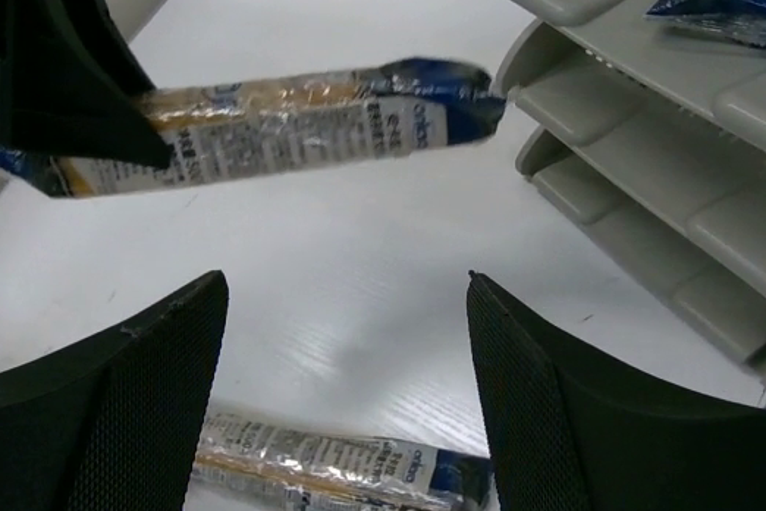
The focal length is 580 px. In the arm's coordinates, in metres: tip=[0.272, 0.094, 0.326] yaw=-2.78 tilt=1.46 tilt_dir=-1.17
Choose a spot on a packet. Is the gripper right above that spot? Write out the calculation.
Packet: pixel (261, 127)
Going straight down, the gripper lands at: (517, 474)
Gap right in the picture ≈ -0.086 m
Gap up in the picture ≈ 0.145 m
Picture right, in the arm's axes = (cos(yaw), sin(yaw)) = (cos(-2.78), sin(-2.78)) = (-0.935, -0.354)
Picture up, in the arm's axes = (-sin(yaw), cos(yaw)) = (0.354, -0.935)
Move = gap right × picture right + gap up × picture up = -0.086 × (-0.935, -0.354) + 0.145 × (0.354, -0.935) = (0.132, -0.105) m
Goal = tip + move = (0.272, 0.094) + (0.132, -0.105) = (0.404, -0.011) m
Length of the move = √(0.132² + (-0.105)²) = 0.169 m
Lined up (within 0.02 m)? 0.169 ≥ 0.02, so no
